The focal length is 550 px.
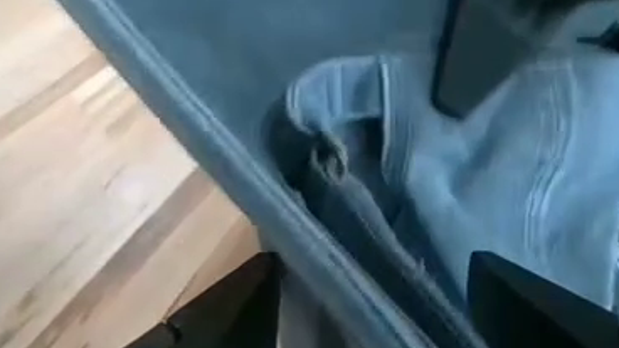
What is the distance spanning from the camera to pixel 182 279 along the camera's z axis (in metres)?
0.338

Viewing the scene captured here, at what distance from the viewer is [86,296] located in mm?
302

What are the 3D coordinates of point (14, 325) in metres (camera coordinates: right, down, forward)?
(-0.148, 0.076, 0.277)

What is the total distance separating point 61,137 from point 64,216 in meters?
0.051

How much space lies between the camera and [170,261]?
0.339 m

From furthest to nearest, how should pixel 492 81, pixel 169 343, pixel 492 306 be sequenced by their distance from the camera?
1. pixel 492 81
2. pixel 492 306
3. pixel 169 343

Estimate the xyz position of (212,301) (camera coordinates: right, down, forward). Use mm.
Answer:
(-14, 19, 82)

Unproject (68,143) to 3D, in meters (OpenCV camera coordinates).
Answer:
(-0.146, -0.018, 0.335)

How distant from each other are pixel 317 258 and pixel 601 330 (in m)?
0.041

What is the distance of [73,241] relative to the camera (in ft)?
1.022

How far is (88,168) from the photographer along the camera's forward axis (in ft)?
1.100

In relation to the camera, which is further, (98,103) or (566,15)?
(98,103)

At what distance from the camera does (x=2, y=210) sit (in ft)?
0.977

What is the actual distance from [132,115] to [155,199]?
0.062m

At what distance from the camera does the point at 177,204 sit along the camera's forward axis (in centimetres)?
35.8

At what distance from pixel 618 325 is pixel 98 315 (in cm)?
28.5

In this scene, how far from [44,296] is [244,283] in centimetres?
24.3

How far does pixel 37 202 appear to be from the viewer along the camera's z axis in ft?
1.018

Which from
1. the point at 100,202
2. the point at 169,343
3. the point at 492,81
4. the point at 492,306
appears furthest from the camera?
the point at 100,202

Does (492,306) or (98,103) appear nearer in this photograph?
(492,306)

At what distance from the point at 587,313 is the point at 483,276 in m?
0.022

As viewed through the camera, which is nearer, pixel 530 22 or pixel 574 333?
pixel 574 333

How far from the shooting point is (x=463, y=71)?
17.0 centimetres
